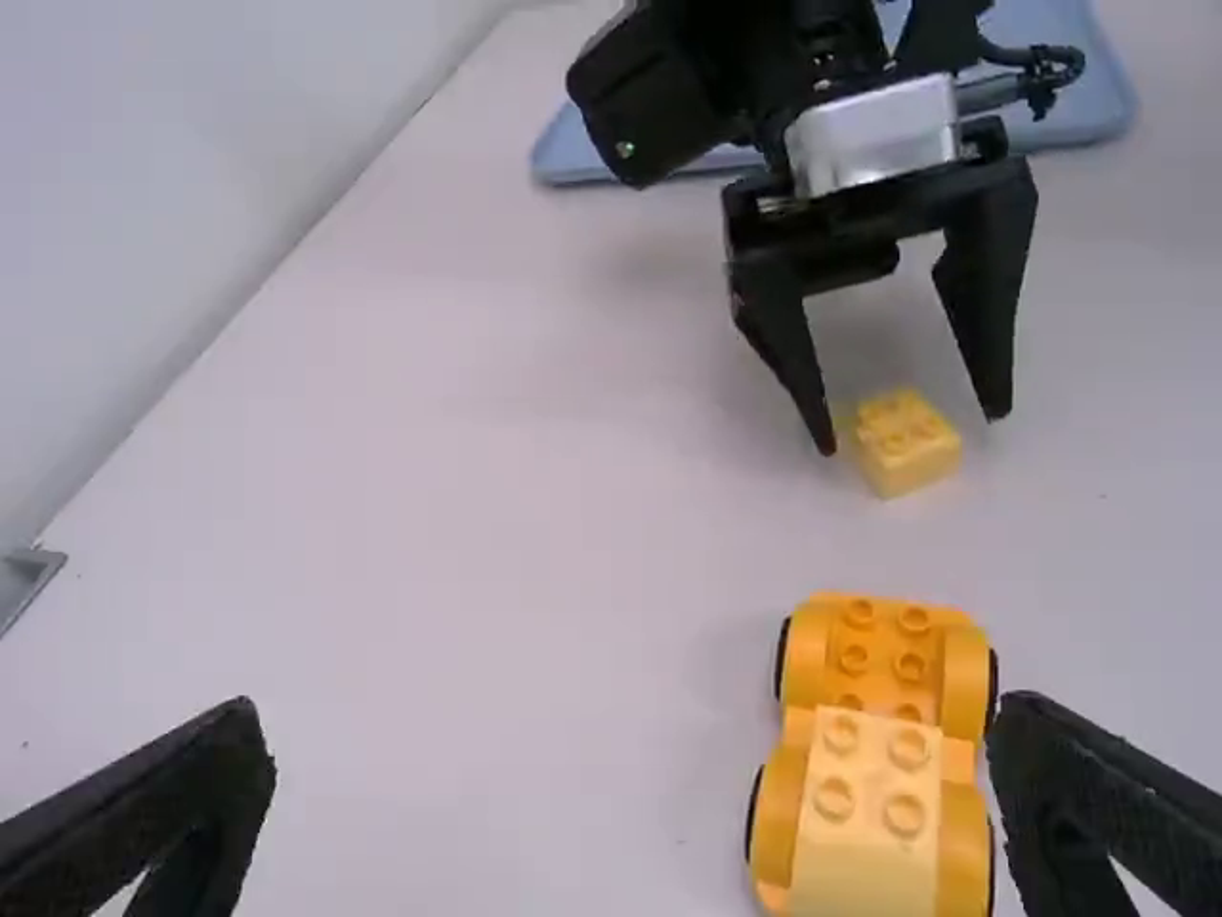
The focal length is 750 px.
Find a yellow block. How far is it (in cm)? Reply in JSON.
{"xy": [905, 447], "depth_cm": 27.6}
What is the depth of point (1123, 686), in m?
0.223
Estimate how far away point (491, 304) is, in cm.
43.7
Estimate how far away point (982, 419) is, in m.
0.304
